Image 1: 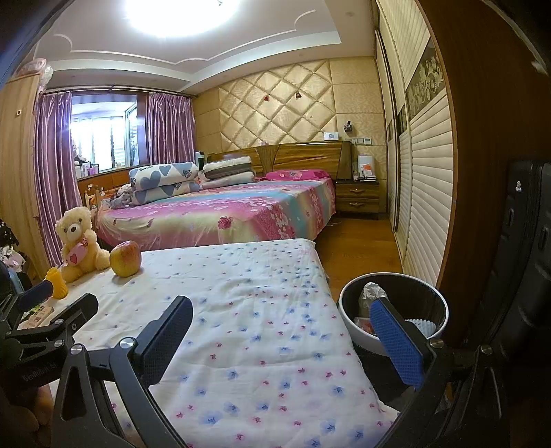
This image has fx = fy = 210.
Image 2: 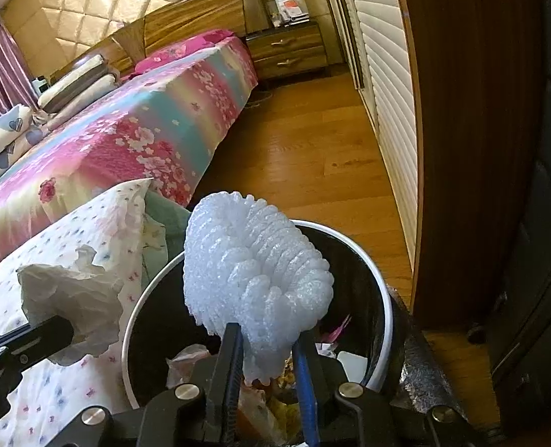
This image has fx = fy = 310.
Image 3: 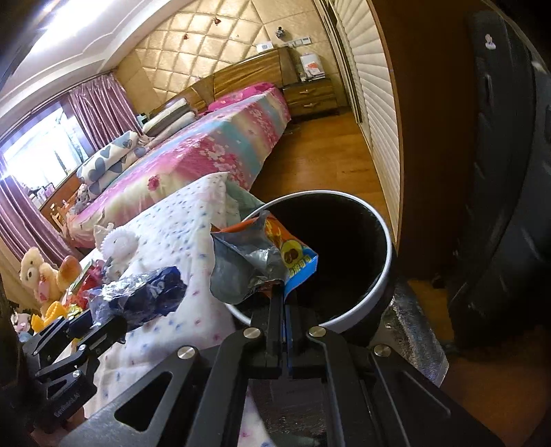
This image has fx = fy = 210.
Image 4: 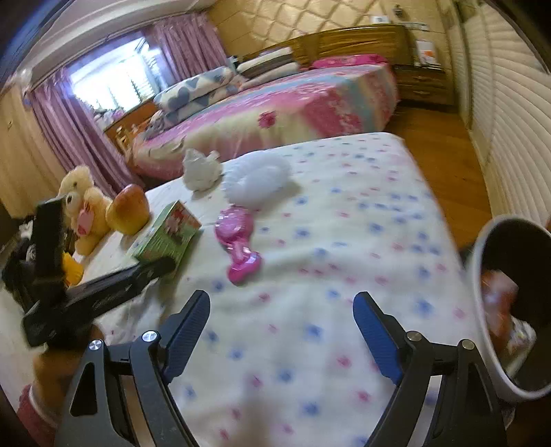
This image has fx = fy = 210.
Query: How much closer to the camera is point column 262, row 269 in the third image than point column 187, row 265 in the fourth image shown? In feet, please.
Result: 0.3 ft
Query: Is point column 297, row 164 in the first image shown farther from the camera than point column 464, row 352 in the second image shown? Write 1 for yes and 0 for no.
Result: 1
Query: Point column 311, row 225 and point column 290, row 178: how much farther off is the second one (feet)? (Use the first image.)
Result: 2.4 ft
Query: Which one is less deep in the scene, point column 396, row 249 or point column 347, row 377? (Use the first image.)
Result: point column 347, row 377
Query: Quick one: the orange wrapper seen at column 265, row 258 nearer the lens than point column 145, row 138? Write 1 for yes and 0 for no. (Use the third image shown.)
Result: 1
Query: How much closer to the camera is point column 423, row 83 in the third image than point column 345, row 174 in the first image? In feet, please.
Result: 6.9 ft
